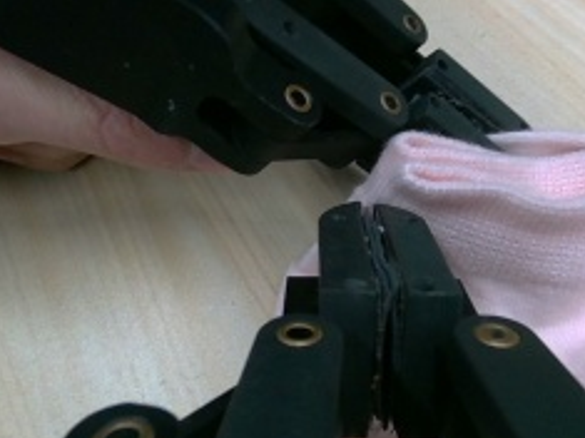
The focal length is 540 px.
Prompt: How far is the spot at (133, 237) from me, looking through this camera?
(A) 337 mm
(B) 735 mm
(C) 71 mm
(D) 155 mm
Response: D

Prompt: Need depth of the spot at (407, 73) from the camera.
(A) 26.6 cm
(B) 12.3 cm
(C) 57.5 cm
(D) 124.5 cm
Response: B

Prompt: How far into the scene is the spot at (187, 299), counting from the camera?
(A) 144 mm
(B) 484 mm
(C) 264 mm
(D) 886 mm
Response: A

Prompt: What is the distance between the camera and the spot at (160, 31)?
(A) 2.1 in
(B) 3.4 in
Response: B

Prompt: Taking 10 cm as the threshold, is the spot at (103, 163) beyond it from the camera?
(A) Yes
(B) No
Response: A

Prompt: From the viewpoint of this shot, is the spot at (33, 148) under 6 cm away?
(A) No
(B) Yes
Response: A

